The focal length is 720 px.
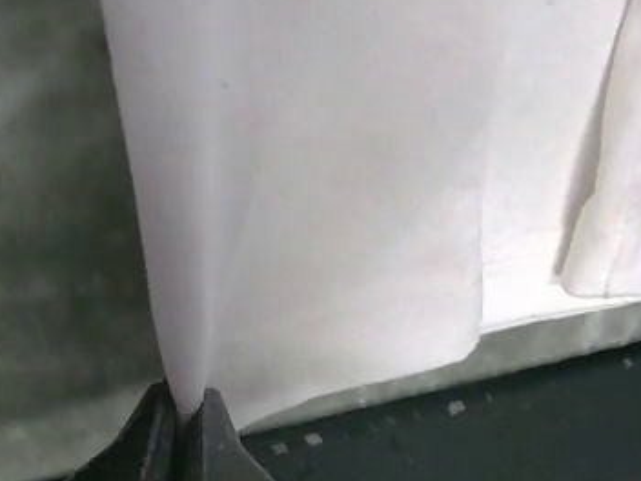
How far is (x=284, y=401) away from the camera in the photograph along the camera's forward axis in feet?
0.565

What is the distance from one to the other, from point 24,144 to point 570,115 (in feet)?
0.415

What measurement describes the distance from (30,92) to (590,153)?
136 mm

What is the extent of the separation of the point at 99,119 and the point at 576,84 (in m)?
0.112

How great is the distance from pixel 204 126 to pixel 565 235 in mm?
107

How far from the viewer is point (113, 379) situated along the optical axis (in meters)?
0.159

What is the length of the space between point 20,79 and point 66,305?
4.8cm

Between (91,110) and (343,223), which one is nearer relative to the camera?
(91,110)

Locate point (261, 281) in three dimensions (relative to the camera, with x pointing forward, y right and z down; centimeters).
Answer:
(15.8, -1.3, 0.9)

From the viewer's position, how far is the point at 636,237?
200mm

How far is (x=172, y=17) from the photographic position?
0.418 feet

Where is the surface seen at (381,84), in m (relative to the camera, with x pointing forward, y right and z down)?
(0.152, 0.012, -0.031)

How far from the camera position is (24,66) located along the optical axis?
0.394 ft

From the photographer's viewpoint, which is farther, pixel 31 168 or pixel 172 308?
pixel 172 308

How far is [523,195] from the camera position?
0.186m

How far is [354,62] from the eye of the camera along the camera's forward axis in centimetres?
14.7

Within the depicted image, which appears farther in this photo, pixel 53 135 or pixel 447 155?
pixel 447 155

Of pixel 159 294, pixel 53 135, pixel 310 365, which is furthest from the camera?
pixel 310 365

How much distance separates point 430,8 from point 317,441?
11.9 centimetres

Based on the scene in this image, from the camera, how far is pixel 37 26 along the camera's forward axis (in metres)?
0.118

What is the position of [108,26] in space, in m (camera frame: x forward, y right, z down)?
(0.124, -0.037, -0.037)

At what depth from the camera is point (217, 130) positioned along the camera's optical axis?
13.9cm

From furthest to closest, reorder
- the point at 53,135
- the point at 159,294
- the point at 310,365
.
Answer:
the point at 310,365
the point at 159,294
the point at 53,135
